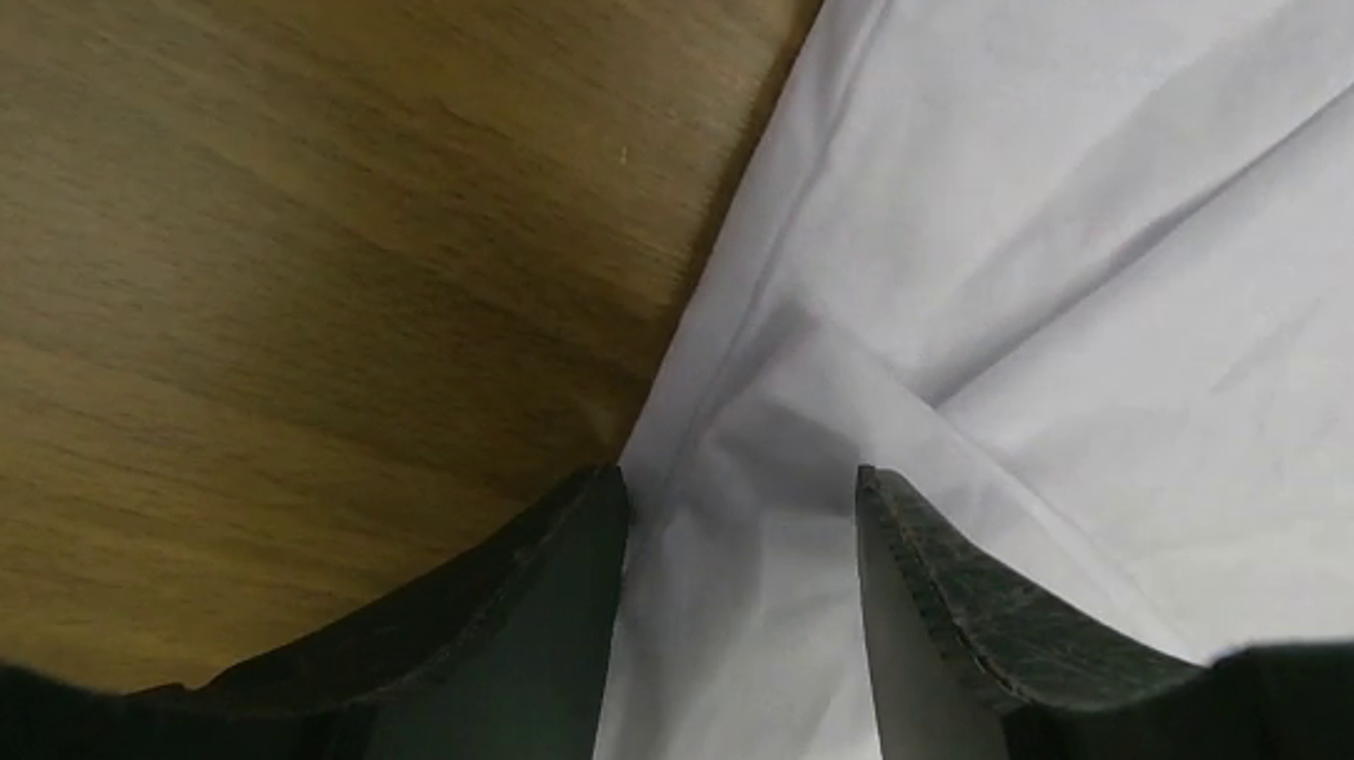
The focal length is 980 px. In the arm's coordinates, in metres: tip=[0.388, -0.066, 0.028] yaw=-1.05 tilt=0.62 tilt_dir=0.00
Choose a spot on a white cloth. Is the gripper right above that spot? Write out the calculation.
White cloth: pixel (1150, 223)
Spot straight below the gripper: (723, 465)
Gap right in the picture: about 0.077 m
Gap up in the picture: about 0.034 m
Picture right, in the arm's axes = (cos(yaw), sin(yaw)) = (cos(-1.05), sin(-1.05)) = (0.498, -0.867)
Picture up, in the arm's axes = (-sin(yaw), cos(yaw)) = (0.867, 0.498)
Move = gap right * picture right + gap up * picture up = 0.077 * (0.498, -0.867) + 0.034 * (0.867, 0.498) = (0.068, -0.050) m
Goal = tip + move = (0.388, -0.066) + (0.068, -0.050) = (0.456, -0.116) m
Length of the move = sqrt(0.068^2 + (-0.050)^2) = 0.084 m
Lined up (within 0.02 m)? 0.084 >= 0.02, so no
